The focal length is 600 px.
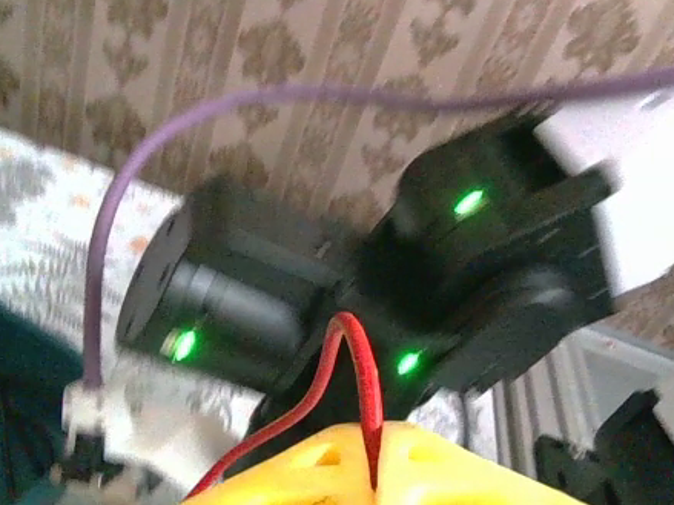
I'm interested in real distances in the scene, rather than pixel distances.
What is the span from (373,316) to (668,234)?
0.344 ft

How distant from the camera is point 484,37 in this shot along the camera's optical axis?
54.6 cm

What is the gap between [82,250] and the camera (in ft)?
1.695

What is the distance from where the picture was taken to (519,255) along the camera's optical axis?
19.0cm

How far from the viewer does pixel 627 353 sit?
66.1 centimetres

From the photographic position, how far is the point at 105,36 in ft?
1.977

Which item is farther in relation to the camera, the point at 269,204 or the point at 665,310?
the point at 665,310

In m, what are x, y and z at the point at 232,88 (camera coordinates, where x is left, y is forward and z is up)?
(0.106, 0.611, 0.168)

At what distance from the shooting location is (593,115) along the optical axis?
20.9 cm

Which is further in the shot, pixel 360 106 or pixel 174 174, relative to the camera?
pixel 174 174

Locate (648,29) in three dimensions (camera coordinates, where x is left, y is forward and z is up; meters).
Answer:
(-0.282, 0.520, 0.201)

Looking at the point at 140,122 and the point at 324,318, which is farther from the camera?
the point at 140,122

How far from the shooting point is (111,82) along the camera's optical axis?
62.9cm

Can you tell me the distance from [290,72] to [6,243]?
0.297 meters

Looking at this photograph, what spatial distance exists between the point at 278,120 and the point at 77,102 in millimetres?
222

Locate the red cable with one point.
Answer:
(367, 378)

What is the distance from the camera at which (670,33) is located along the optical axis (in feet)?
1.700

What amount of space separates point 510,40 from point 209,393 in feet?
1.331
